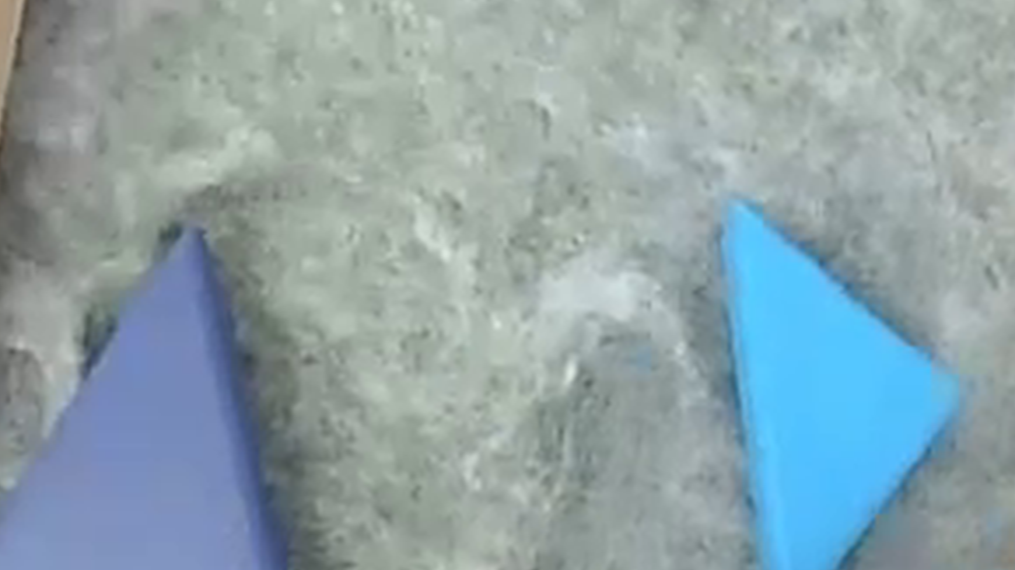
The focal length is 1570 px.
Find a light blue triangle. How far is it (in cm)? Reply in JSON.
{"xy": [841, 407], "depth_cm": 17.7}
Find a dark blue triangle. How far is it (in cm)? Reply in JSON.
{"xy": [127, 568], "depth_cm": 16.7}
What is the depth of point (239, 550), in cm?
16.8
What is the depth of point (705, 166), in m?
0.184
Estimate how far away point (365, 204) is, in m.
0.179
